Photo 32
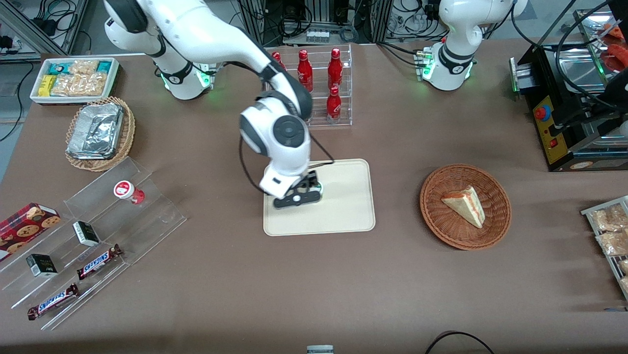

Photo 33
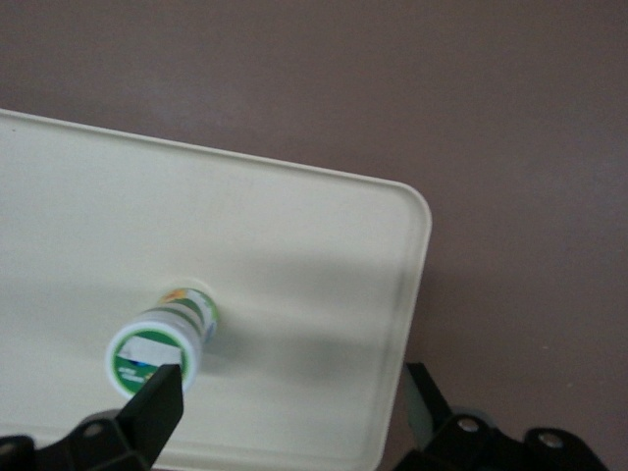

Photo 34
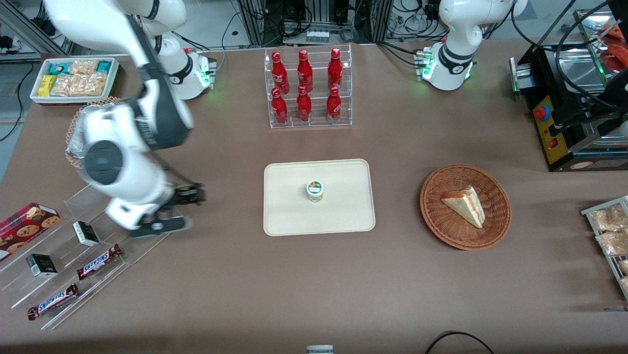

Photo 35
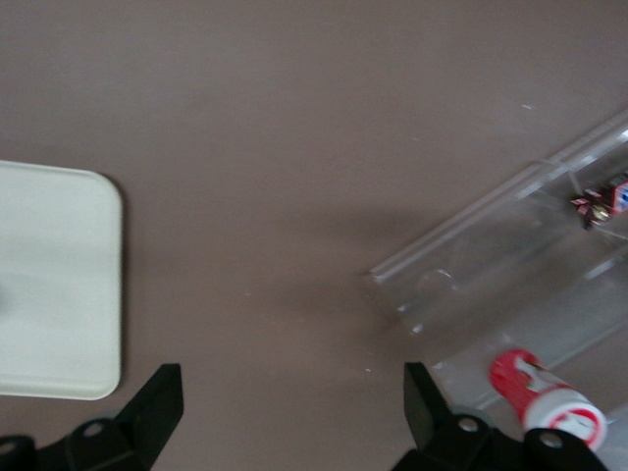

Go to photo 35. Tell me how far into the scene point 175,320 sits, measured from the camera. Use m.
0.432 m

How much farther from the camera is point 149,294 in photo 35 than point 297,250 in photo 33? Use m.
0.112 m

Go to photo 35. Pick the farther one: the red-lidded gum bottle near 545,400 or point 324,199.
point 324,199

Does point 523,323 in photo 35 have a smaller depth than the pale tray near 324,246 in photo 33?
nope

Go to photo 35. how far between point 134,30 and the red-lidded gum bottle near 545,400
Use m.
0.487 m

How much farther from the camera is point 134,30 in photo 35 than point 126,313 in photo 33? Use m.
0.054 m

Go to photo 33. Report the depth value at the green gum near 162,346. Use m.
0.220 m

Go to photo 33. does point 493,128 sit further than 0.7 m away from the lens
nope

